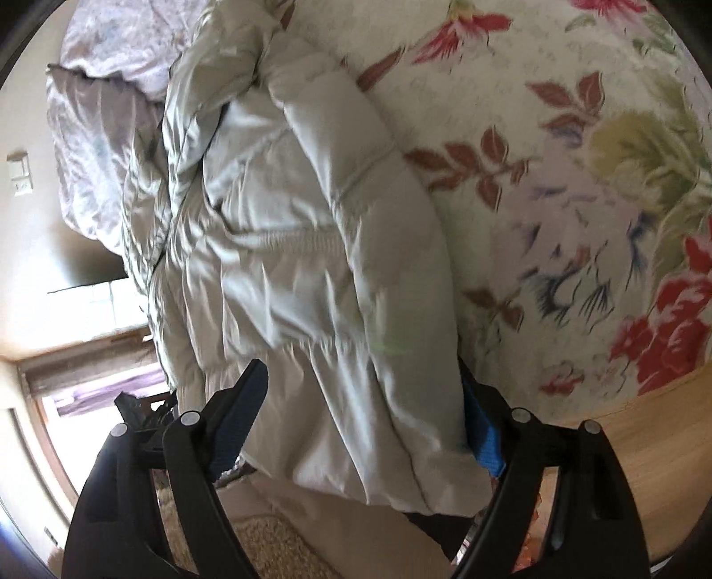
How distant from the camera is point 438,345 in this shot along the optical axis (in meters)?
0.096

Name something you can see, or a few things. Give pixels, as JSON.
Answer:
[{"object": "pale lilac bedding", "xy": [103, 89]}]

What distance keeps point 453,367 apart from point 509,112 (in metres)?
0.110

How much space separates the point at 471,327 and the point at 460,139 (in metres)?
0.086

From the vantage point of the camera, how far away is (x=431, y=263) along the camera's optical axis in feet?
0.330

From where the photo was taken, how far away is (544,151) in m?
0.083

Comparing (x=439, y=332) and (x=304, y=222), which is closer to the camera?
(x=439, y=332)

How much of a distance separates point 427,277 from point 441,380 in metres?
0.039

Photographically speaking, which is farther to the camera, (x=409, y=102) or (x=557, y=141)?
(x=409, y=102)

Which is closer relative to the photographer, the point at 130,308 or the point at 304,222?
the point at 304,222

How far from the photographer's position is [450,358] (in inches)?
3.82

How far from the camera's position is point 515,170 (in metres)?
0.093

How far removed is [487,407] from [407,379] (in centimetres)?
3.1

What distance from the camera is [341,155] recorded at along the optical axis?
0.344 ft

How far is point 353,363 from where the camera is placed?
0.376ft

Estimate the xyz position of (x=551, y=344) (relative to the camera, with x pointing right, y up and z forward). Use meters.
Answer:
(0.085, -0.023, 0.096)

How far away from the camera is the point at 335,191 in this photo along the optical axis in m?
0.105

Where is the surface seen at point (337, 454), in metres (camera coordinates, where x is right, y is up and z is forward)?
(-0.010, -0.093, 0.138)
